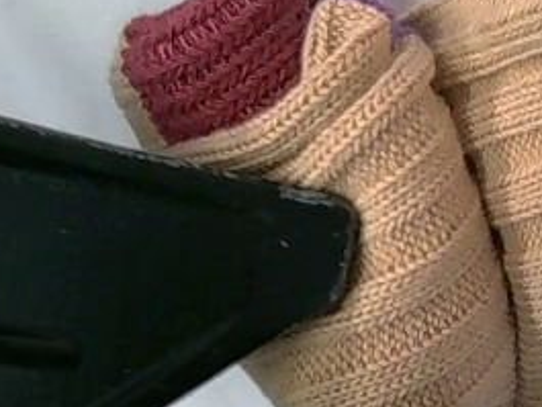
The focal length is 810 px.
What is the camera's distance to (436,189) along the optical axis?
0.10 m

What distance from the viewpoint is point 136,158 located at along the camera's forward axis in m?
0.10

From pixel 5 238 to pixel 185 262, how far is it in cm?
1.9

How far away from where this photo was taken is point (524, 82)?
102mm

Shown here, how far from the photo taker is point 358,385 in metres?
0.10

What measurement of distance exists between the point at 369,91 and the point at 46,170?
3.8cm

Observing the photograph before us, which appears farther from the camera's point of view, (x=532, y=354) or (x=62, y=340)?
(x=532, y=354)

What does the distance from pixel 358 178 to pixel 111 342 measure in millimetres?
35

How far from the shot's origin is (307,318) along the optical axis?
0.328 feet

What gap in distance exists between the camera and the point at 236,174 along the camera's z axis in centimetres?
10.1

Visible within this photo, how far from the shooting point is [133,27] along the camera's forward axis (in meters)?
0.11

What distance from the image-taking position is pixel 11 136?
0.304 feet

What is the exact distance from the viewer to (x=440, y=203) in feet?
0.34

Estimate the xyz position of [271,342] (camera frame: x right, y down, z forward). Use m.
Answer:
(0.000, 0.019, 0.107)

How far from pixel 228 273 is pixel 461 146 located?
3.7 centimetres

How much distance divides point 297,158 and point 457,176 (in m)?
0.02

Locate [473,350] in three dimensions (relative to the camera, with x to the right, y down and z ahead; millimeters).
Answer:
(28, 20, 107)

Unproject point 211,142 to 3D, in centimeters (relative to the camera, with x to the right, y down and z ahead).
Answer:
(-0.7, -0.7, 10.2)

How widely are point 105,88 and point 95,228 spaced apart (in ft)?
0.38

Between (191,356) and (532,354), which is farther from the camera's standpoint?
(532,354)
